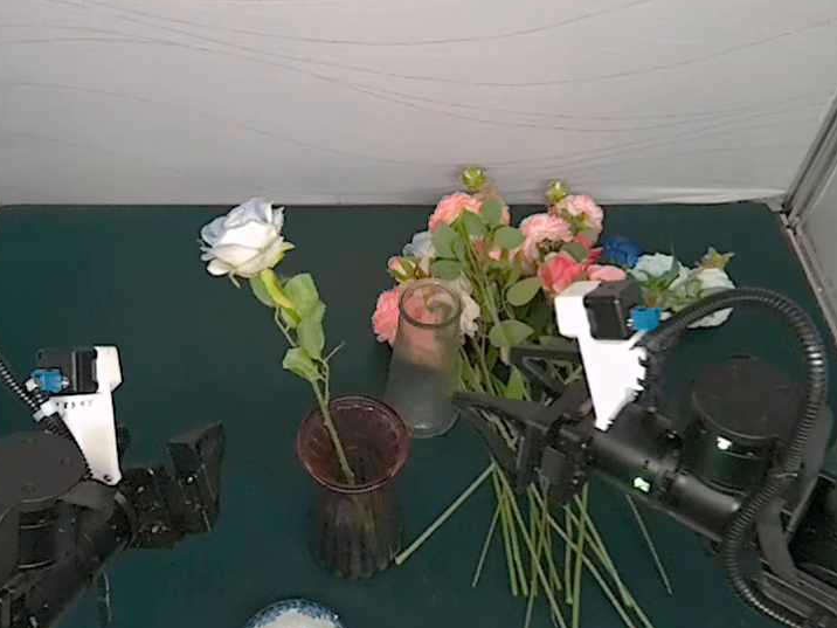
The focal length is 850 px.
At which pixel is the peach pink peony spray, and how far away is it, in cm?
(399, 269), 107.5 cm
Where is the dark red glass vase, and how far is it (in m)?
(353, 446), 0.809 m
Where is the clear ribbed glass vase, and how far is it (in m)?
(423, 377), 0.971 m
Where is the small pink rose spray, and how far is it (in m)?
(470, 227), 1.108 m
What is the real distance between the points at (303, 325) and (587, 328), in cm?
26.3
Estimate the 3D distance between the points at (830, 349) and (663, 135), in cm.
35.8
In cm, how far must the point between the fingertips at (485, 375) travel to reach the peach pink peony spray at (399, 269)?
44.5
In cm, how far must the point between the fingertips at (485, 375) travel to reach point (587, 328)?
11.5
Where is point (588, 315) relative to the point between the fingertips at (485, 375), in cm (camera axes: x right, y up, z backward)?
5.1, 4.9, 9.8
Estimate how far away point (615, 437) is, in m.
0.56
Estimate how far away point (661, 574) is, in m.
0.90
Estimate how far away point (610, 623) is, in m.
0.86
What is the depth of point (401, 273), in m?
1.07
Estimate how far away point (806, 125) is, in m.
1.19
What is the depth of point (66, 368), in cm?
54.6
